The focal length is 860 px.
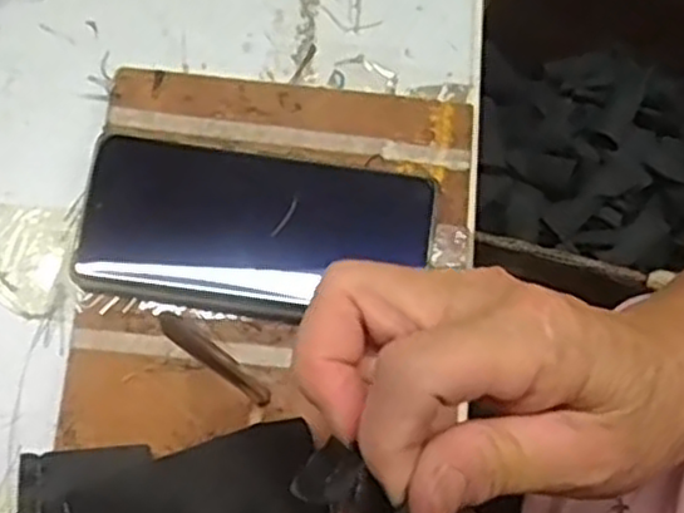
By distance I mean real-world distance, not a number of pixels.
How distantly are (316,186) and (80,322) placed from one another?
0.125 metres

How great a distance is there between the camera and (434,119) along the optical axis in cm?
42.0

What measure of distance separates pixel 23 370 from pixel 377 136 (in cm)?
19.9

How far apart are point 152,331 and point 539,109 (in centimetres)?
66.2

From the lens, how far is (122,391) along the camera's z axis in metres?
0.382

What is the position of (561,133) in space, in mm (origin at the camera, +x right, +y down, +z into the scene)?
(236, -132, 924)

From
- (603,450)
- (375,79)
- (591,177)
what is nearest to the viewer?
(603,450)

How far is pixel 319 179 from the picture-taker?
0.402 metres

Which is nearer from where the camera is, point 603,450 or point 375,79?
point 603,450

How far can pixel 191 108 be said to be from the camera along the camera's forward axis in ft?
1.363

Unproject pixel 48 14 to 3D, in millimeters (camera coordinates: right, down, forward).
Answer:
(-149, -123, 437)

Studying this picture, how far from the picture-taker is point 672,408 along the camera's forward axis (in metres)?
0.226

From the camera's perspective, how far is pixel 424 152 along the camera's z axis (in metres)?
0.416

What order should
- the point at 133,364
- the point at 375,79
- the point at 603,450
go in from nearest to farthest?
1. the point at 603,450
2. the point at 133,364
3. the point at 375,79

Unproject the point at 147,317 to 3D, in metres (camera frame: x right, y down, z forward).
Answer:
(-0.089, 0.028, 0.390)

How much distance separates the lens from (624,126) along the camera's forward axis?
3.127ft

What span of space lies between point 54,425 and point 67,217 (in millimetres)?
99

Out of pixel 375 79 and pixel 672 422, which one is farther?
pixel 375 79

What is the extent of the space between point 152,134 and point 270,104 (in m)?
0.058

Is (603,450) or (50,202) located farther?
(50,202)

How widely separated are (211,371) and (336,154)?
0.119 m

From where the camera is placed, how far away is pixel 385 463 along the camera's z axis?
0.666 feet

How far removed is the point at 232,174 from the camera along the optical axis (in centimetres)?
40.5
